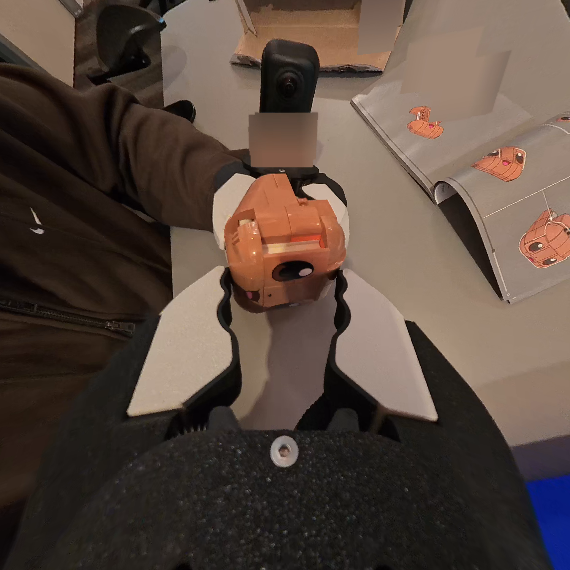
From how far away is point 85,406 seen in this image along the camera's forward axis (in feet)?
0.20

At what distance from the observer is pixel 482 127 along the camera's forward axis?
0.28 meters

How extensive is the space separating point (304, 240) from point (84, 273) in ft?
0.91

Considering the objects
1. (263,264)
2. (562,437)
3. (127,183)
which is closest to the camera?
(263,264)

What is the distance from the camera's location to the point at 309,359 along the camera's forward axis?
30.2 centimetres

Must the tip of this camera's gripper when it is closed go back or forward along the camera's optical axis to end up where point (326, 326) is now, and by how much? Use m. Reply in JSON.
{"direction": "forward", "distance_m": 0.158}

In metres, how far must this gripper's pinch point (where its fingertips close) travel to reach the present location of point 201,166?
0.23

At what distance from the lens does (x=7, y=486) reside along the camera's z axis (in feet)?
0.62

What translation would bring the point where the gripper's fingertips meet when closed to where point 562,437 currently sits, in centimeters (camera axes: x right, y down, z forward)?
(26.3, 15.2, 8.2)

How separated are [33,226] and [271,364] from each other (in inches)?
11.52

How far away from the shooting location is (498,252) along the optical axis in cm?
23.8

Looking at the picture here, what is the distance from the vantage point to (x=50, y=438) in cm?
21.8

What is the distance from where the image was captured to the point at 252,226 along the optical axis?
0.373 ft

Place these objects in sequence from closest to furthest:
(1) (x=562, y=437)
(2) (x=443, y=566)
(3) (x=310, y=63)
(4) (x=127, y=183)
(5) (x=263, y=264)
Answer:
(2) (x=443, y=566), (5) (x=263, y=264), (3) (x=310, y=63), (1) (x=562, y=437), (4) (x=127, y=183)

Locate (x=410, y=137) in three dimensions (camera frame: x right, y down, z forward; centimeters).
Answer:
(15.9, -18.7, 30.3)

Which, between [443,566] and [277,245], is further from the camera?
[277,245]

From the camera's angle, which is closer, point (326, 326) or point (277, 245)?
point (277, 245)

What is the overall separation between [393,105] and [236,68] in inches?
10.88

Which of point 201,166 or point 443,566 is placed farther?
point 201,166

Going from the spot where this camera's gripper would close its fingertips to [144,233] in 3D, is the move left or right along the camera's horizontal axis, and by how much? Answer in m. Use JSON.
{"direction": "left", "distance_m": 0.210}

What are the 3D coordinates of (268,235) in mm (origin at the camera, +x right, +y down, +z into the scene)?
(-8, -24, 114)

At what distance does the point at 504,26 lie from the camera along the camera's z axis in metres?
0.29

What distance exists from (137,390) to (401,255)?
29.7 cm

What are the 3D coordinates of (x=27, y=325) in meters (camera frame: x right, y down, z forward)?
(-0.238, 0.038, 0.221)

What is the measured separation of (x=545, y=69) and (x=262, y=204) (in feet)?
1.32

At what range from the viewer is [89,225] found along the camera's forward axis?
0.942ft

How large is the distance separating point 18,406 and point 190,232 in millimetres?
270
